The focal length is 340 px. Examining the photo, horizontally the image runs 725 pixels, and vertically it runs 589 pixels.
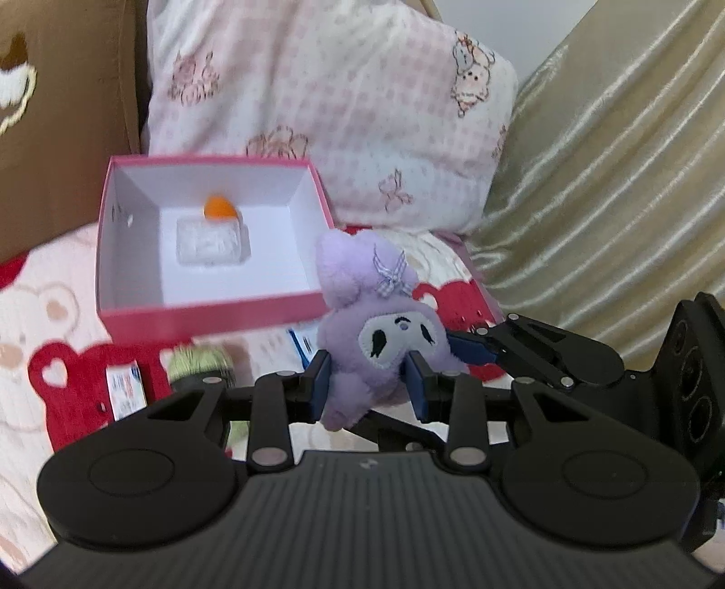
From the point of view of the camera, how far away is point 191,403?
78mm

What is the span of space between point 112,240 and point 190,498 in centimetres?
42.6

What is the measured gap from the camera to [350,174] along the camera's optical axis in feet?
1.69

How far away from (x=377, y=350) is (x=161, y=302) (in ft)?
1.14

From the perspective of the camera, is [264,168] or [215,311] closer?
[215,311]

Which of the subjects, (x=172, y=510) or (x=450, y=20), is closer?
(x=172, y=510)

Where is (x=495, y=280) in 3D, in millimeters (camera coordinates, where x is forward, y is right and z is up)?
(941, 380, -1)

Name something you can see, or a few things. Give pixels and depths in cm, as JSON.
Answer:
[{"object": "open pink box", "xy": [209, 313], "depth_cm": 32.1}, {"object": "blue-edged packet", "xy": [305, 345], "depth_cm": 42.7}, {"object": "purple plush toy", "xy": [379, 335], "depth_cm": 15.3}, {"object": "pink checked pillow", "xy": [345, 104], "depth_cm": 43.6}, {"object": "small tissue pack", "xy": [127, 392], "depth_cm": 28.7}, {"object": "green yarn ball", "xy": [202, 365], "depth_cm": 31.0}]

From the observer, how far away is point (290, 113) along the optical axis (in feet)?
1.37

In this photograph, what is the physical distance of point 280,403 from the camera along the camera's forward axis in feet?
0.27

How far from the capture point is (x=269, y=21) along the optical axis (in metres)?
0.30

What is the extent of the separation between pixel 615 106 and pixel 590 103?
7.1 centimetres

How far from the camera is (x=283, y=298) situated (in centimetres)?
35.0

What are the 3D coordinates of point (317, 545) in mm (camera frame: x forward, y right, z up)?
(39, -7, -40)

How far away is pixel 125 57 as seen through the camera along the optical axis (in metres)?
0.26

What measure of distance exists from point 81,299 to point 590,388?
51.0 cm

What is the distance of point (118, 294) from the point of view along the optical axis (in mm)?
345
